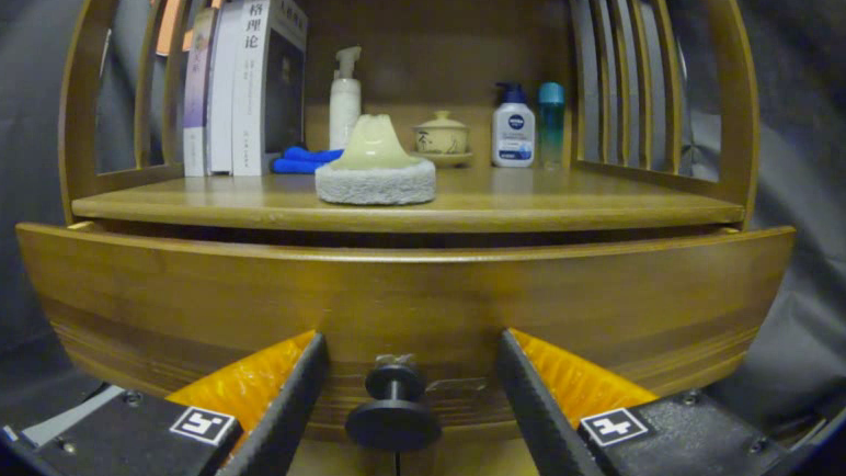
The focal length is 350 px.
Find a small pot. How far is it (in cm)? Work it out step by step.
Pixel: (441, 135)
Opposite edges: (415, 133), (467, 130)
Span in the image = √((467 − 415)² + (133 − 130)²) = 52 px
Physical span ≈ 6.5 cm
Distance from the camera = focal length × physical span ÷ span in the image = 350 × 6.5 ÷ 52 = 43.8 cm
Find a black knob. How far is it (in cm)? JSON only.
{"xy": [392, 422], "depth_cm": 10.4}
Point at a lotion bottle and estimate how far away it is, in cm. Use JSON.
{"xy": [344, 108], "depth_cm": 44.4}
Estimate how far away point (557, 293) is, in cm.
14.1
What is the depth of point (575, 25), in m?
0.45
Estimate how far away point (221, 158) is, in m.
0.35
